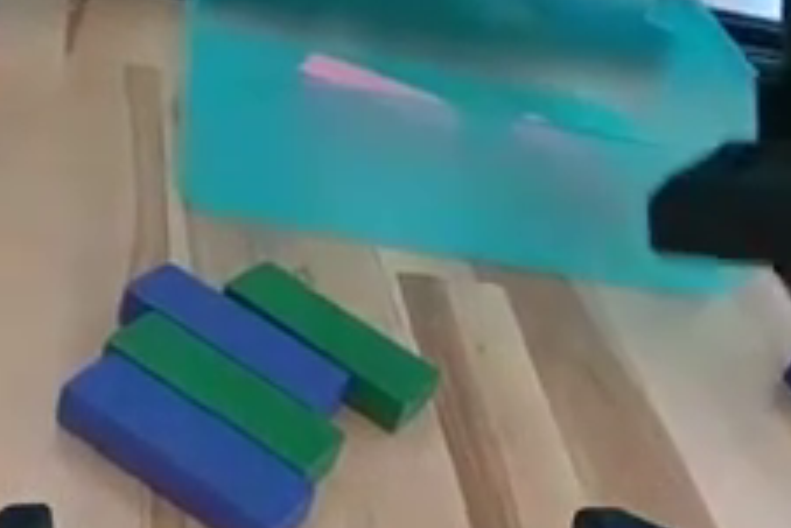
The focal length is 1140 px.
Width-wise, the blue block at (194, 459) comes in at 2.6 cm.
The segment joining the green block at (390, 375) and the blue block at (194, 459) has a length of 8.1 cm.
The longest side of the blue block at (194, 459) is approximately 7.7 cm.
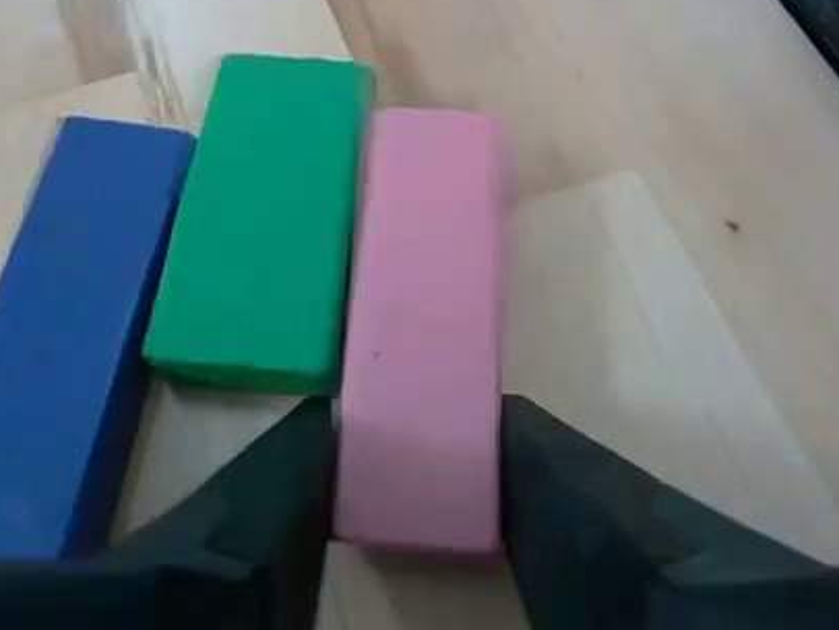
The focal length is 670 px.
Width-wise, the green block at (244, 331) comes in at 2.7 cm.
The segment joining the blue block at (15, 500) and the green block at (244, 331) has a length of 3.9 cm.
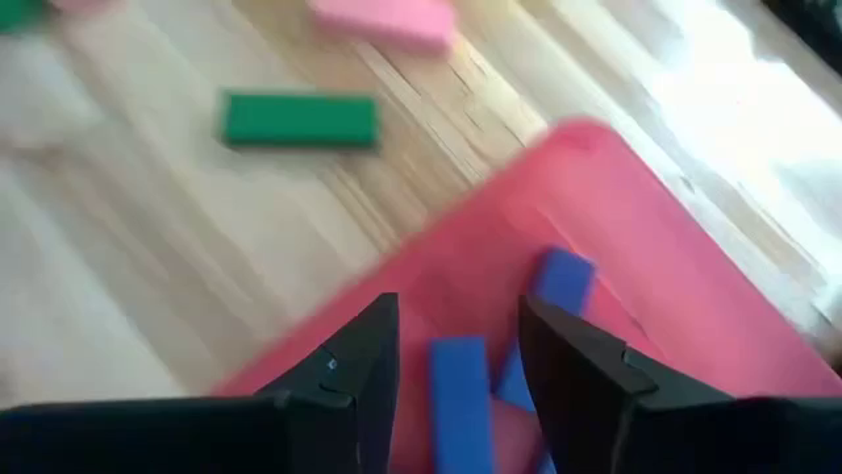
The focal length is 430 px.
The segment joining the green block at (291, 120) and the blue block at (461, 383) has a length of 14.2 cm.
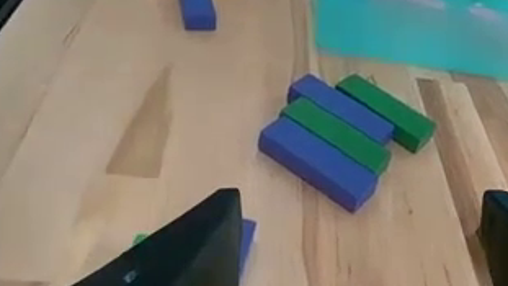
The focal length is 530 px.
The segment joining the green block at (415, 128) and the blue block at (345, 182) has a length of 7.7 cm.
